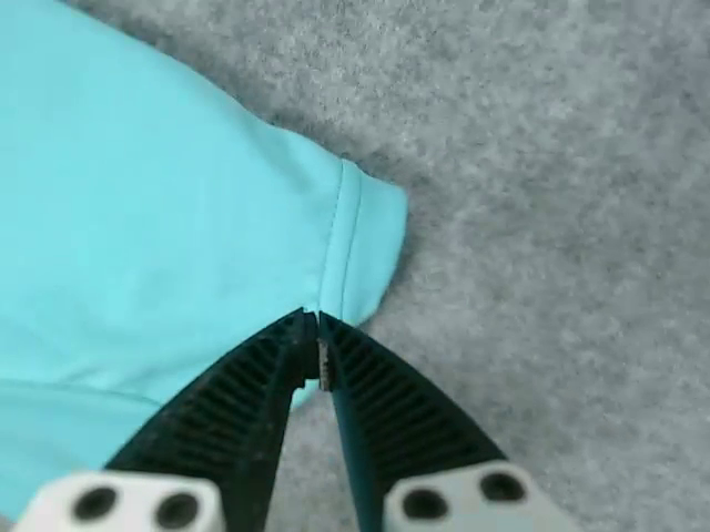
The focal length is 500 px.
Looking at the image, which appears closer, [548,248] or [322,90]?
[322,90]

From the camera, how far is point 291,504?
234mm

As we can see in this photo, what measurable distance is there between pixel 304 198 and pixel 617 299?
0.14m

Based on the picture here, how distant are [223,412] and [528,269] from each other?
15.0 centimetres

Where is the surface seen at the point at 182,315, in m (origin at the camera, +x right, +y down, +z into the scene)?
(-0.061, 0.020, 0.184)

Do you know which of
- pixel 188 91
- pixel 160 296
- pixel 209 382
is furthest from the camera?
pixel 160 296

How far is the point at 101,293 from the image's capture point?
182 millimetres

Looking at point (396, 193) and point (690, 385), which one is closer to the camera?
point (396, 193)

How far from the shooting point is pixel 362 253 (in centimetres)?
17.7

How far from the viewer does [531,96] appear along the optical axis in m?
0.18

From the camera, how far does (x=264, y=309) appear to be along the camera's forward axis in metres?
0.18

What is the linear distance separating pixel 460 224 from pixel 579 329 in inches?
2.90

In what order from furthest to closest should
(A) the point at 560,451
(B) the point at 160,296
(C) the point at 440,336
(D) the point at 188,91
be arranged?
1. (A) the point at 560,451
2. (C) the point at 440,336
3. (B) the point at 160,296
4. (D) the point at 188,91

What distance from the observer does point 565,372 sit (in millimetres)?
224

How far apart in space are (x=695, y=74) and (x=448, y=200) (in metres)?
0.10

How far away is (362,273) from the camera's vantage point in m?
0.18

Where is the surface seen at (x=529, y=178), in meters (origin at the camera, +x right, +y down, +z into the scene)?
(0.069, -0.031, 0.194)

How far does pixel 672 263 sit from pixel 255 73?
7.23 inches

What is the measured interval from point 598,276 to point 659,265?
0.087ft

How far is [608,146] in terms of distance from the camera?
19.3 cm

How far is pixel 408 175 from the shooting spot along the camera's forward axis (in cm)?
18.9

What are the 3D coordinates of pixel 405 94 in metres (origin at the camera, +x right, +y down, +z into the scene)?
(0.020, -0.059, 0.180)

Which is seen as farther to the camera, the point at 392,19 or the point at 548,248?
the point at 548,248
